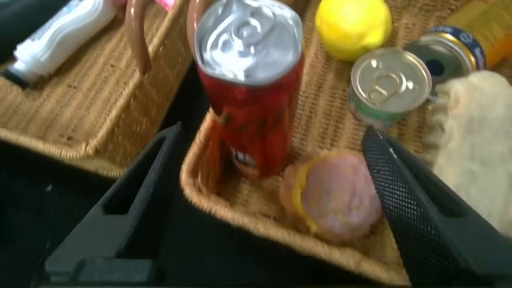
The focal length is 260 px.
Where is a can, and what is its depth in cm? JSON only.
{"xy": [250, 54], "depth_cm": 11.5}
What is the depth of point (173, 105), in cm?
29.5
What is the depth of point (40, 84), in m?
0.319
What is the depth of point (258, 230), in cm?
17.1
